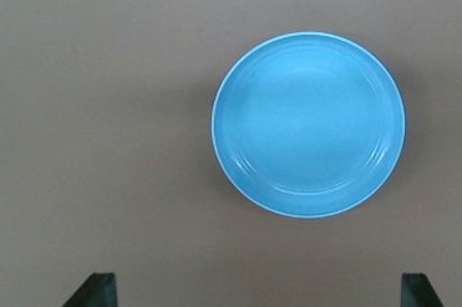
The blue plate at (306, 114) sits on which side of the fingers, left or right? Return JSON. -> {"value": "right"}
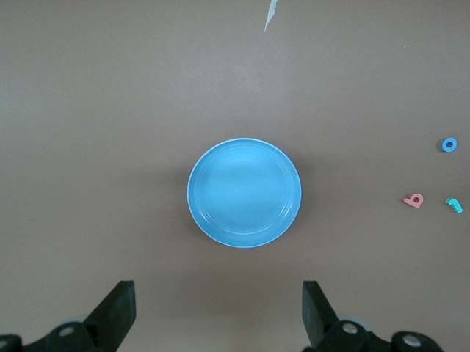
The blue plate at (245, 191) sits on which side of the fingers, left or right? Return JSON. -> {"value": "right"}
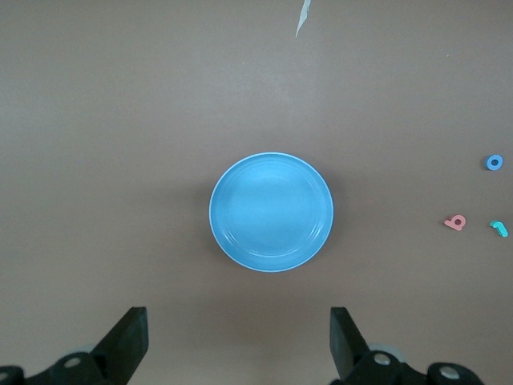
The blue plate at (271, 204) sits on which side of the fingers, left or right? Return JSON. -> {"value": "right"}
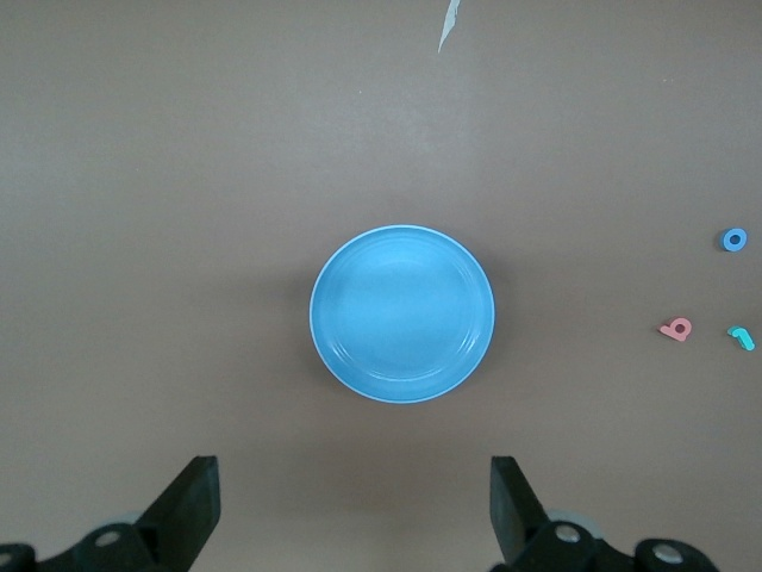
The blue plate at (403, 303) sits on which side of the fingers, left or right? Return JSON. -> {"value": "right"}
